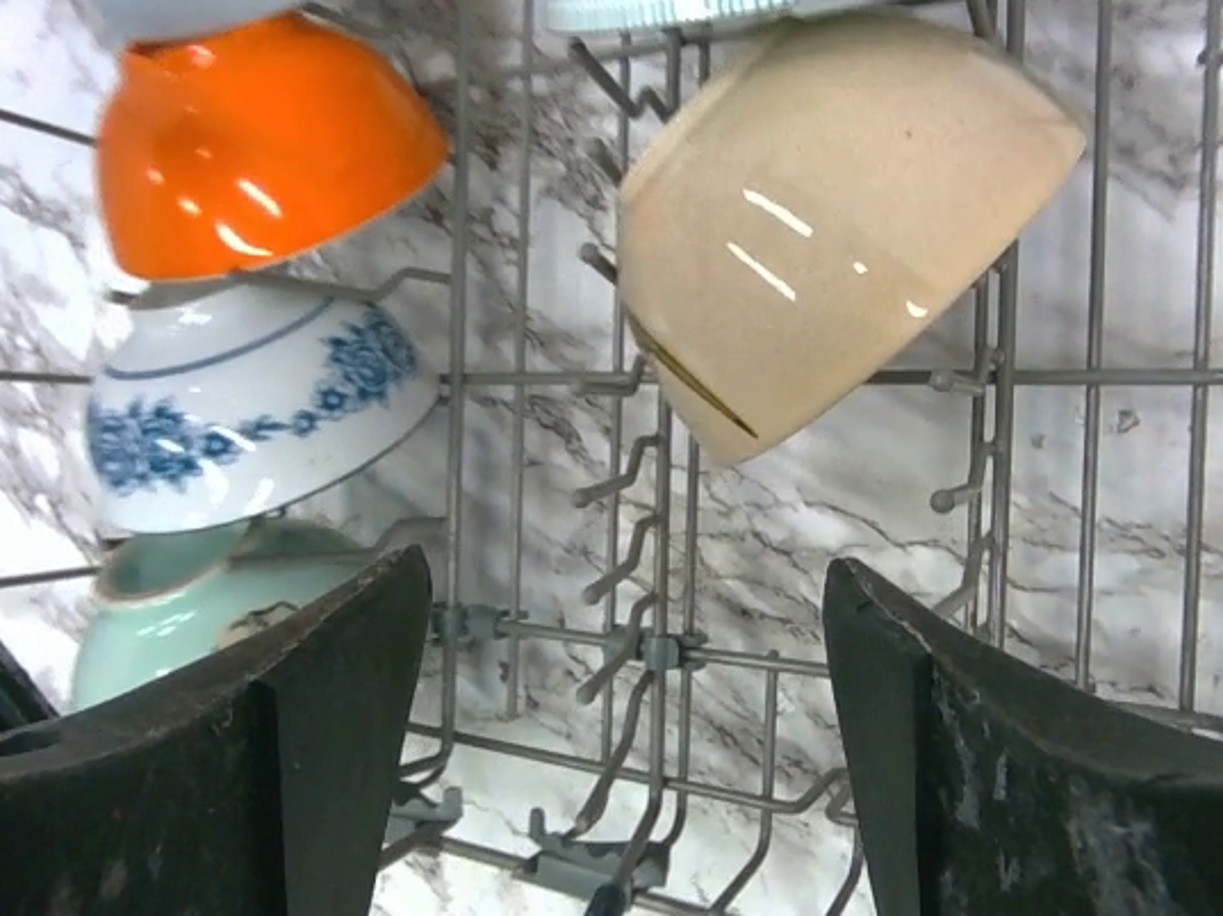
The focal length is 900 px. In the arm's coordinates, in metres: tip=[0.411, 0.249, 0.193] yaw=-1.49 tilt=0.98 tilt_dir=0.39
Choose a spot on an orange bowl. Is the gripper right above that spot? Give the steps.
Orange bowl: pixel (272, 135)
Where the gripper would land: (846, 536)
Offset right in the picture ≈ -0.140 m
Offset up in the picture ≈ 0.122 m
Picture right, in the arm's axes = (cos(yaw), sin(yaw)) = (cos(-1.49), sin(-1.49)) = (0.081, -0.997)
Picture up, in the arm's axes = (-sin(yaw), cos(yaw)) = (0.997, 0.081)
Move = offset right × picture right + offset up × picture up = -0.140 × (0.081, -0.997) + 0.122 × (0.997, 0.081) = (0.110, 0.149) m
Target = tip + move = (0.411, 0.249) + (0.110, 0.149) = (0.521, 0.398) m
Length of the move = √(0.110² + 0.149²) = 0.185 m
Lined up (within 0.02 m)? 0.185 ≥ 0.02, so no
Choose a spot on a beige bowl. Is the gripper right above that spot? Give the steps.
Beige bowl: pixel (843, 181)
Where the gripper would land: (846, 536)
Offset right in the picture ≈ 0.032 m
Offset up in the picture ≈ 0.073 m
Picture right, in the arm's axes = (cos(yaw), sin(yaw)) = (cos(-1.49), sin(-1.49)) = (0.081, -0.997)
Picture up, in the arm's axes = (-sin(yaw), cos(yaw)) = (0.997, 0.081)
Move = offset right × picture right + offset up × picture up = 0.032 × (0.081, -0.997) + 0.073 × (0.997, 0.081) = (0.075, -0.026) m
Target = tip + move = (0.411, 0.249) + (0.075, -0.026) = (0.486, 0.223) m
Length of the move = √(0.075² + (-0.026)²) = 0.079 m
Lined up (within 0.02 m)? 0.079 ≥ 0.02, so no
